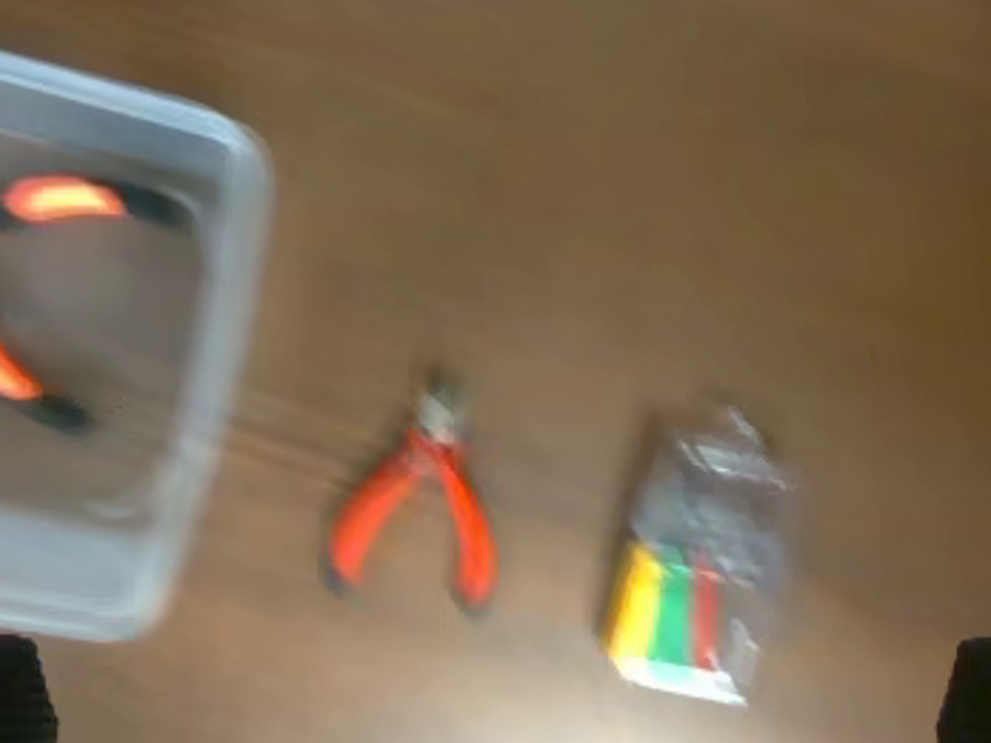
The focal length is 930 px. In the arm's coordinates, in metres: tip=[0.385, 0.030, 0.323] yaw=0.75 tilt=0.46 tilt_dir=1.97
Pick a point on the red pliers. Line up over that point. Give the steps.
Red pliers: pixel (432, 435)
Spot straight below the gripper: (370, 424)
Error right in the image ~ 0.028 m
Error up in the image ~ -0.005 m
Image right, in the arm's axes = (cos(yaw), sin(yaw)) = (cos(0.75), sin(0.75)) = (0.732, 0.682)
Image up, in the arm's axes = (-sin(yaw), cos(yaw)) = (-0.682, 0.732)
Move = error right * image right + error up * image up = 0.028 * (0.732, 0.682) + (-0.005) * (-0.682, 0.732) = (0.024, 0.015) m
Target = tip + move = (0.385, 0.030) + (0.024, 0.015) = (0.409, 0.045) m
Length of the move = sqrt(0.024**2 + 0.015**2) = 0.028 m
Lined up to begin with (within 0.02 m)? 0.028 >= 0.02, so no
